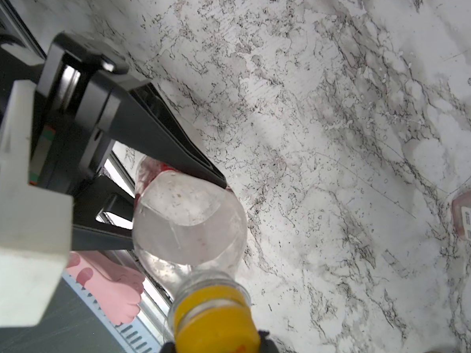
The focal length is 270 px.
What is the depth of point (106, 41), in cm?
26.7
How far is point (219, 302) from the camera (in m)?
0.09
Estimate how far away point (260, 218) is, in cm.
33.6
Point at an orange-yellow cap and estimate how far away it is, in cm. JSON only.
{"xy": [215, 347], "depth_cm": 7.8}
